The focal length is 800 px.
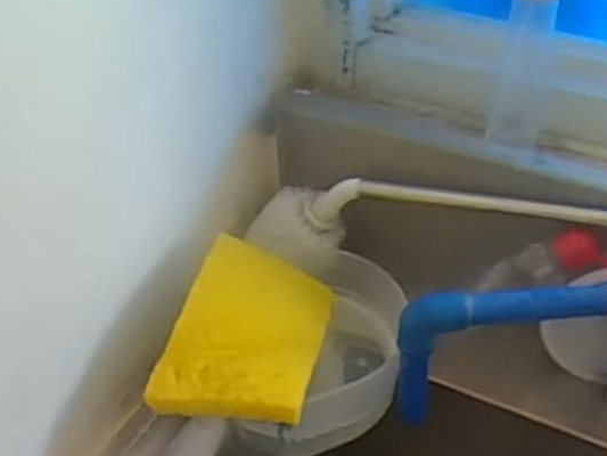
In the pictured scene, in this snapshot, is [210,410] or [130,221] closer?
[210,410]

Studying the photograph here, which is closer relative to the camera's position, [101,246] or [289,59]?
[101,246]

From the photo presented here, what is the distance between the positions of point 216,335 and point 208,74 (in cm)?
18.8

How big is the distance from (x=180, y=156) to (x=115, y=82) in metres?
0.084

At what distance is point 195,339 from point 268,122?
21.5 cm

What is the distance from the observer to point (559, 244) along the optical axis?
1.818 feet

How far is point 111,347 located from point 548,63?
14.45 inches

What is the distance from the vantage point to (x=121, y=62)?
50.3 centimetres

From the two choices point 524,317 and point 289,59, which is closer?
point 524,317

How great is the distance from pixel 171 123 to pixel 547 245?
0.898ft

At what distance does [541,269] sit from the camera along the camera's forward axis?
55.9 centimetres

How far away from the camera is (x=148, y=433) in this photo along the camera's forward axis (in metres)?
0.567

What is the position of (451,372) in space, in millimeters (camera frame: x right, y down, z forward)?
(127, 123, 683)

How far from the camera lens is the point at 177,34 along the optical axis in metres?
0.538

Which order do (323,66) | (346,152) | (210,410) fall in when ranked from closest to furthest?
(210,410) → (346,152) → (323,66)

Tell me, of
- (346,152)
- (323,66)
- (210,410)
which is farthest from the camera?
(323,66)

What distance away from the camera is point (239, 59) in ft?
1.991

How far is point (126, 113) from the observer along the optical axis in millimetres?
518

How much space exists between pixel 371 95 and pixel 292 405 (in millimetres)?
311

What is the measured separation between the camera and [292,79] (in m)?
0.705

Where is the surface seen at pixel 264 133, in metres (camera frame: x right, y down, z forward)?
(-0.032, -0.076, 0.658)

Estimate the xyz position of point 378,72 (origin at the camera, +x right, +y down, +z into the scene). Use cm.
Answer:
(6.3, -13.1, 67.9)

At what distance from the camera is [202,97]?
575 mm
